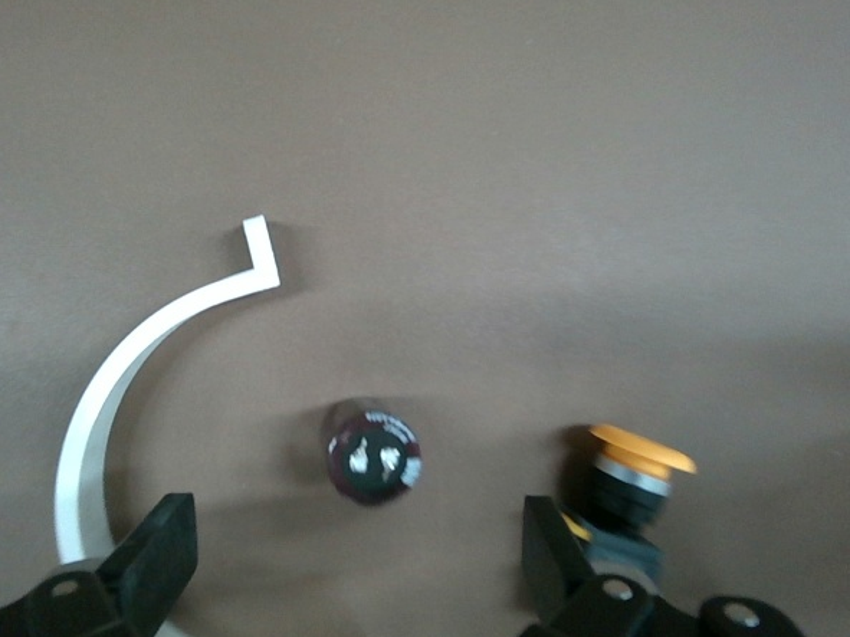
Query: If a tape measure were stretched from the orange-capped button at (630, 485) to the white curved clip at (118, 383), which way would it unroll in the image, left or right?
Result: left
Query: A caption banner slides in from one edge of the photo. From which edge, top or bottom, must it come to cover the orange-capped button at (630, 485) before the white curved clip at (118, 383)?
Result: bottom
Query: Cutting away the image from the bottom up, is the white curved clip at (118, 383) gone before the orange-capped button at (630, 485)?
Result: no
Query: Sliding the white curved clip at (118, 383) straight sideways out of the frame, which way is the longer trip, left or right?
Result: right
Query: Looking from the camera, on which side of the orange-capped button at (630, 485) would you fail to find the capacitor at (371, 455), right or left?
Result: right
